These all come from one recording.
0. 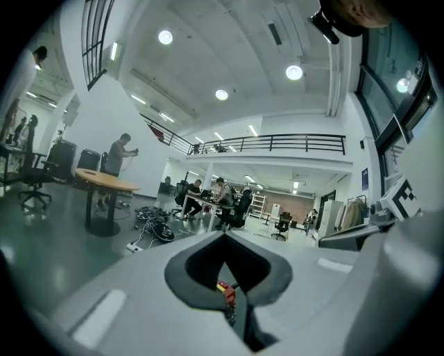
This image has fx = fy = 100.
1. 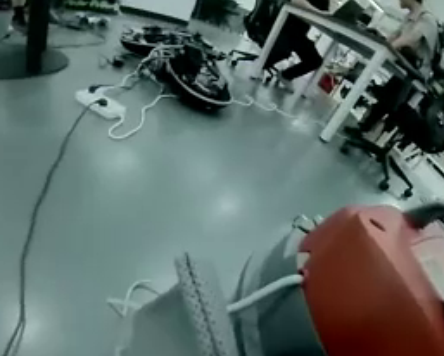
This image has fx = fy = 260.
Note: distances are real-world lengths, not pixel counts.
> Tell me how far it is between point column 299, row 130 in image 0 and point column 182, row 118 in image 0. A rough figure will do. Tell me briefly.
Estimated: 7.5 m.
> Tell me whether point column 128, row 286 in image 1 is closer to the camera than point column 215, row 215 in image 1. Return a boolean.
true
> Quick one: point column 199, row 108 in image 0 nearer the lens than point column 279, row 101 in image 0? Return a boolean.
false
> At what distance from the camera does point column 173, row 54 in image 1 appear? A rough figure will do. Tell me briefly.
Approximately 1.4 m.
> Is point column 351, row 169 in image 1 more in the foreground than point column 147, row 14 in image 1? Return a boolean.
true
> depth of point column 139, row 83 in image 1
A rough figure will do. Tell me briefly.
Maybe 1.3 m.
